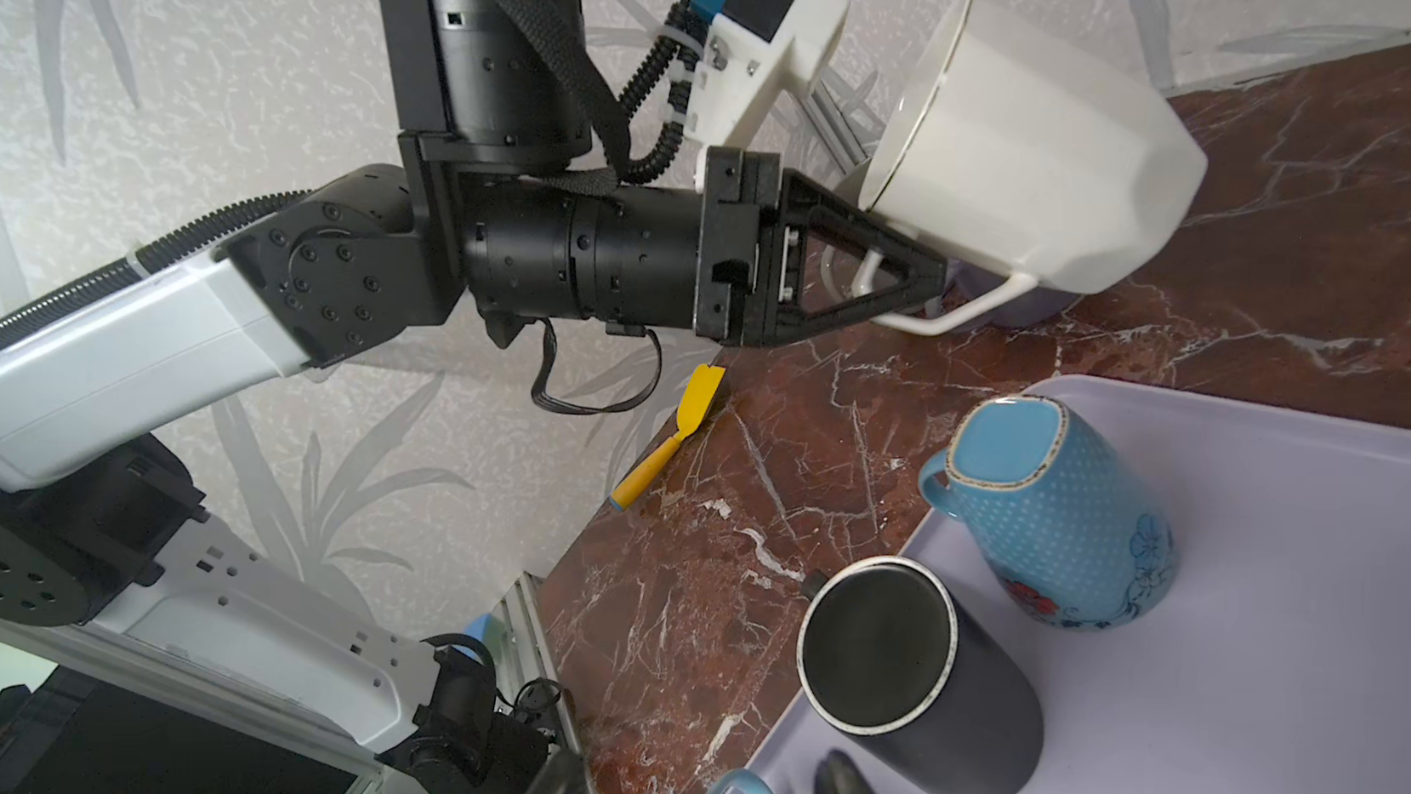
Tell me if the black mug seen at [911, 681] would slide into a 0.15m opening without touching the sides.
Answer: yes
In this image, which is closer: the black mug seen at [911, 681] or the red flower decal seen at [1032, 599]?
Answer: the black mug
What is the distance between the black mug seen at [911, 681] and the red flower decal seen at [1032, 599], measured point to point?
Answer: 0.096m
